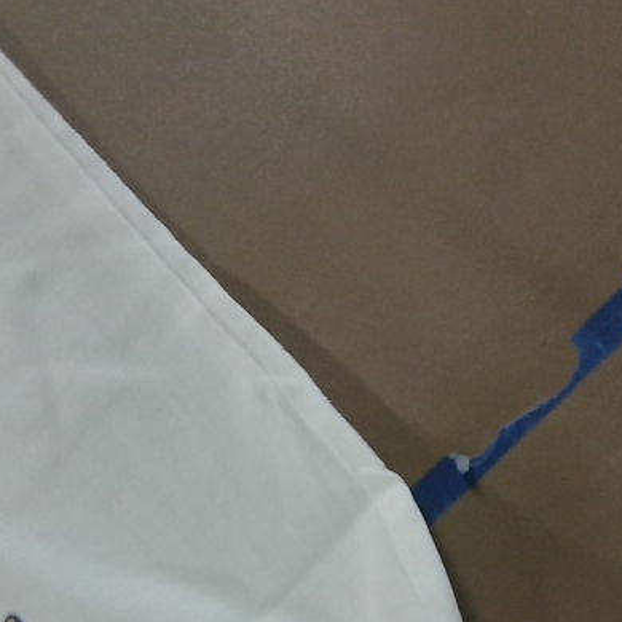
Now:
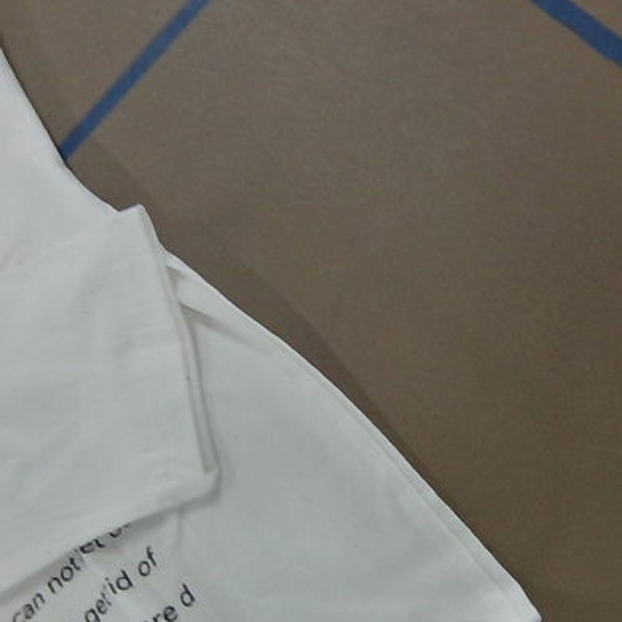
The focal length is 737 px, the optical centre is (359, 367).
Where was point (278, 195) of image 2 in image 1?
out of view
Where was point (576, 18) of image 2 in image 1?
out of view
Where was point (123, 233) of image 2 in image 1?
out of view
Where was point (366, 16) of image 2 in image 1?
out of view
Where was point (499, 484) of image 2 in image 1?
[152, 106]
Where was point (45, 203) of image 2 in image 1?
out of view
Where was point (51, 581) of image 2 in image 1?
out of view
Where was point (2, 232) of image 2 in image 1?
out of view
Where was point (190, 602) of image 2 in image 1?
out of view
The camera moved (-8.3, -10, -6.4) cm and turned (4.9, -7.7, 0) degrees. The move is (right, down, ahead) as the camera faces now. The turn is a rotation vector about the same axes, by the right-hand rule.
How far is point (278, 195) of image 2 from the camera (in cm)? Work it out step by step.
Match in image 1: out of view, so can't triangulate
Estimated depth ≈ 33.2 cm
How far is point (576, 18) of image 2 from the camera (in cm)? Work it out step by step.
Match in image 1: out of view, so can't triangulate
Estimated depth ≈ 30.6 cm
